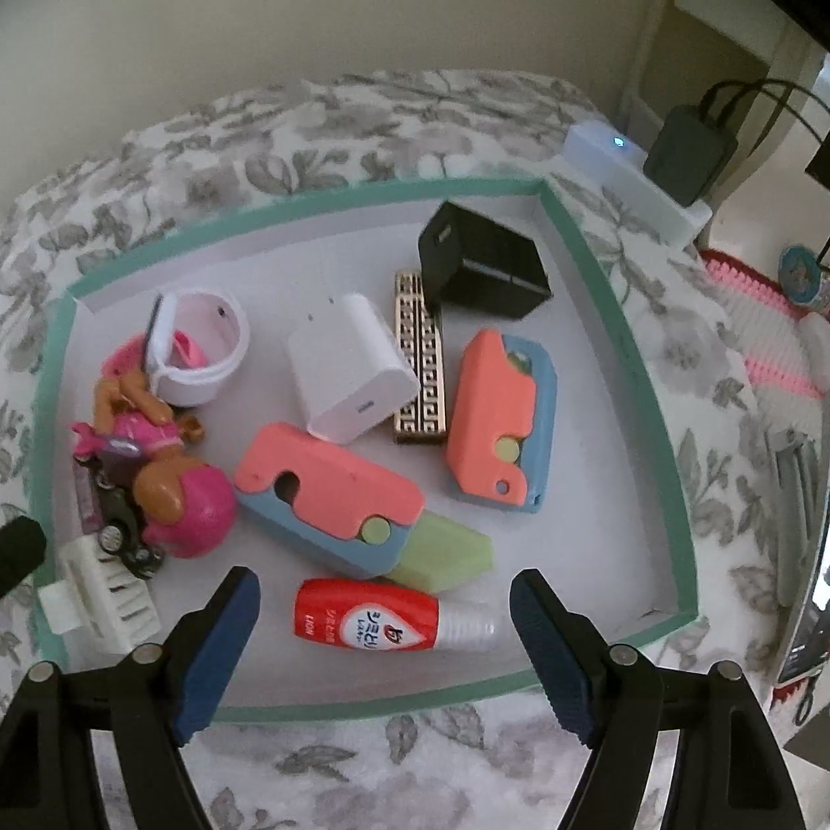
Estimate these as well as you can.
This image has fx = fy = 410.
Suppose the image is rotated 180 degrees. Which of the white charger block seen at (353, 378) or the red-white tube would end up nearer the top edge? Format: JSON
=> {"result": "the red-white tube"}
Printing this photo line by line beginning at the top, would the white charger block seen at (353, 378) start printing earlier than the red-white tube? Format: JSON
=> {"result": "yes"}
